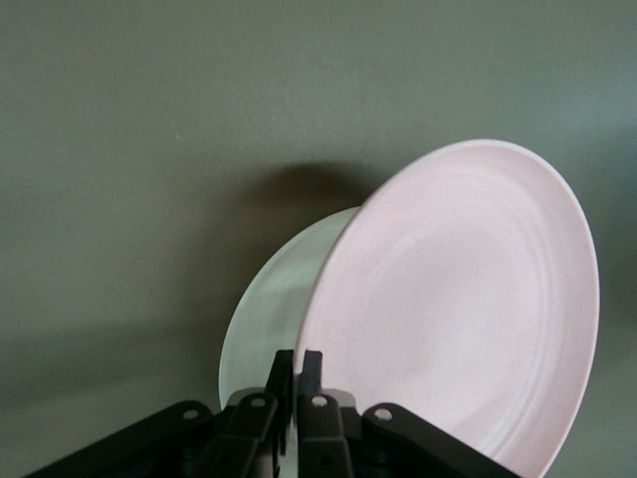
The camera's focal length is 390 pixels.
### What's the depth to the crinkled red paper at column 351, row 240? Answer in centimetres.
not in view

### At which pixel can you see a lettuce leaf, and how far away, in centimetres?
not visible

